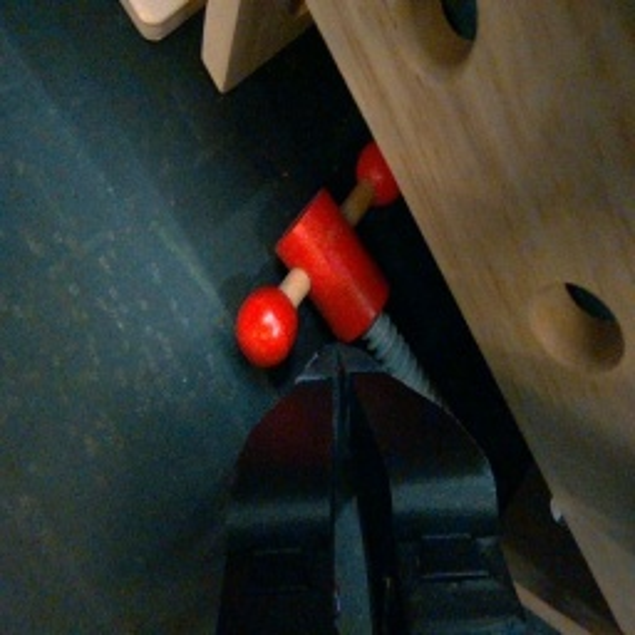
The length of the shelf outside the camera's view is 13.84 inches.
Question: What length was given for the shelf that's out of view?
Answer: 13.84 inches

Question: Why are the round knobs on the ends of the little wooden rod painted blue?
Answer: The round knobs are actually red, not blue.

Question: Can you tell how far the spot at (145, 576) is from the camera? Answer in millimeters. No need to be exact. Digits only.
Answer: 110

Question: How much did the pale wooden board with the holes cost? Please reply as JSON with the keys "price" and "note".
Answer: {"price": null, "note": "The photo can't show what the board cost."}

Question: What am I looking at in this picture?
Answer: A black gripper is close to a red cylindrical handle with a crossbar and a threaded grey shaft, beside a pale wooden board with round holes, on a dark surface.

